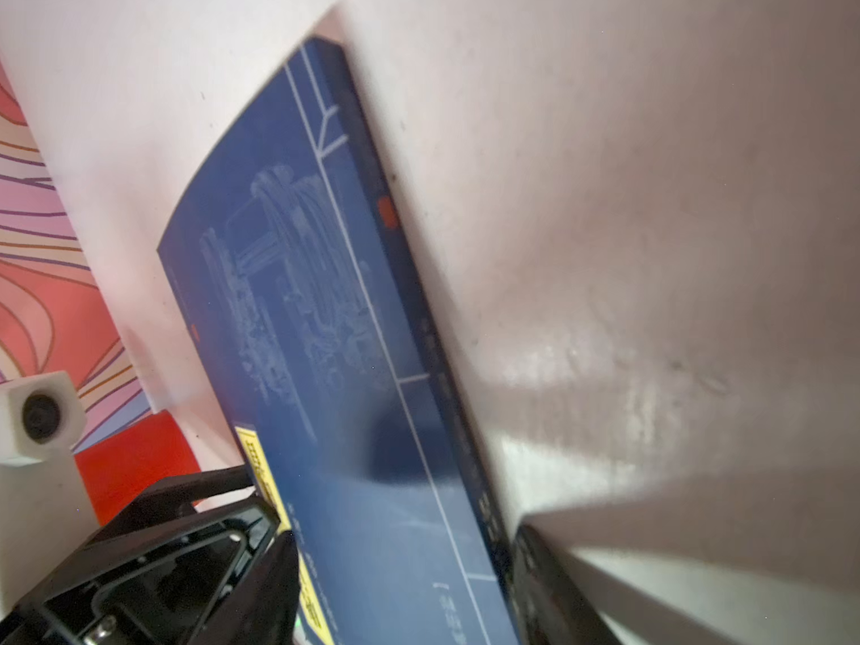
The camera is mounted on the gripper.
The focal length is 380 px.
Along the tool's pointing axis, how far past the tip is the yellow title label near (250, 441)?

3 inches

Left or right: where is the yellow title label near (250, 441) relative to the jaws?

left

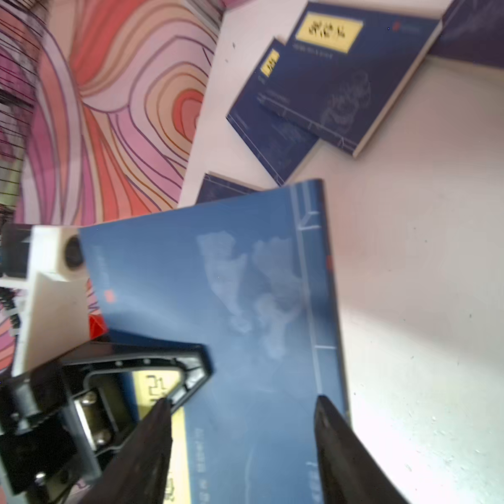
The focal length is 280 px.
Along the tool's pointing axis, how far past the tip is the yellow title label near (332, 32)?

15 inches

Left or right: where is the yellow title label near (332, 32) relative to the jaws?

right

